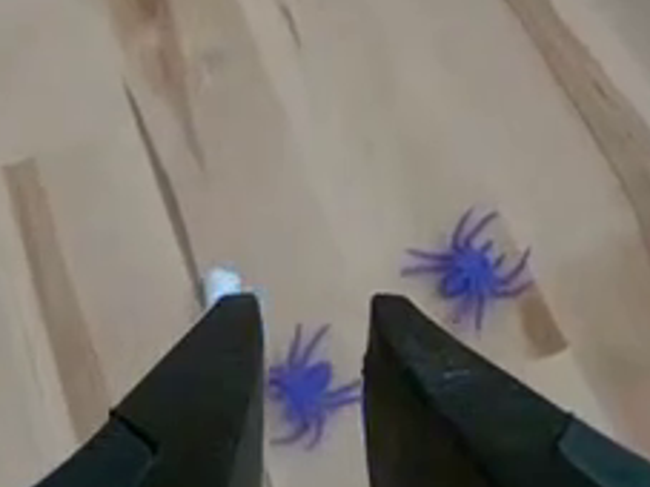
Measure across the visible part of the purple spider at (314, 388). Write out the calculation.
True size ≈ 2.9 cm
Edge pixels: (314, 333), (314, 445)
Size in pixels = 445 - 333 = 112 px
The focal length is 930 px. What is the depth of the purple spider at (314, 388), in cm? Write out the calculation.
Distance = focal length * true size / size in pixels = 930 * 2.9 / 112 = 24.1 cm
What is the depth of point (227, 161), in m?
0.28
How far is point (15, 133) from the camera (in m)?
0.29
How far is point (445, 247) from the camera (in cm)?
25.7
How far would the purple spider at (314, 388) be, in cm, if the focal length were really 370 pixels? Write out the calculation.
Distance = focal length * true size / size in pixels = 370 * 2.9 / 112 = 9.6 cm
